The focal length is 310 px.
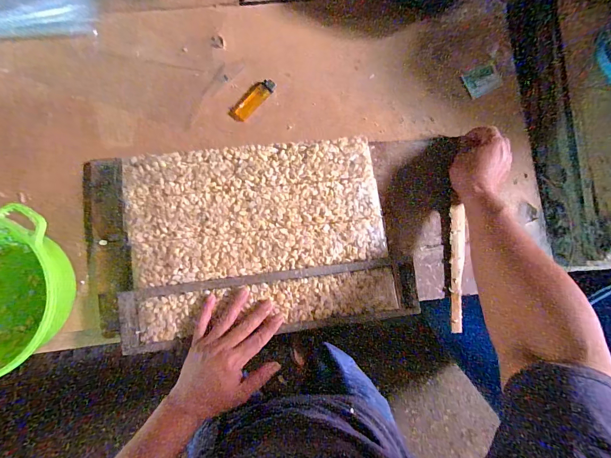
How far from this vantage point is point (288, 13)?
1.756 ft

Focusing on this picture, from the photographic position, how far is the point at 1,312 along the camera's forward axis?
1.469 feet

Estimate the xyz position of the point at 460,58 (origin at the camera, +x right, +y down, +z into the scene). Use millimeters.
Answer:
(268, -294, 529)

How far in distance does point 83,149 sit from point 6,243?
17.6 cm

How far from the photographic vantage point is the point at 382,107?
1.719 ft

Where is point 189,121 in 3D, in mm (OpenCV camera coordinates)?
(-186, -173, 494)

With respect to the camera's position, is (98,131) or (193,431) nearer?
(193,431)

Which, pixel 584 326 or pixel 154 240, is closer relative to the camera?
pixel 584 326

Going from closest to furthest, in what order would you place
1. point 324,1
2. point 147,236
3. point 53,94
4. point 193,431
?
1. point 193,431
2. point 147,236
3. point 53,94
4. point 324,1

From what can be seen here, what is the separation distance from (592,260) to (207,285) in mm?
632

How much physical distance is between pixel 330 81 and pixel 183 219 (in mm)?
331

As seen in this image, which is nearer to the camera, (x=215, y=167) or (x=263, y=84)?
(x=215, y=167)

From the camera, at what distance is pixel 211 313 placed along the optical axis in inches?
16.73

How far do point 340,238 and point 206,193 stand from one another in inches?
8.17

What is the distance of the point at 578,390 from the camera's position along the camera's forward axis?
0.829 feet

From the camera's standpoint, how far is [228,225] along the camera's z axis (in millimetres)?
447

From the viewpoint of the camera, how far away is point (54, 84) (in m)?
0.487

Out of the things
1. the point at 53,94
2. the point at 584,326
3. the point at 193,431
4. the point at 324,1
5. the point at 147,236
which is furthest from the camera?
the point at 324,1

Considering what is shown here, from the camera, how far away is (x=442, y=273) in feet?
1.630

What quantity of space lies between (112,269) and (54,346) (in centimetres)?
13.9

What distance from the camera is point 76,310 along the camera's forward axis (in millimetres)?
457

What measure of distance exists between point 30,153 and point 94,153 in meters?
0.097

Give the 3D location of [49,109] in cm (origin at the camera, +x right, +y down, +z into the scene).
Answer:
(-40.9, -19.2, 49.2)
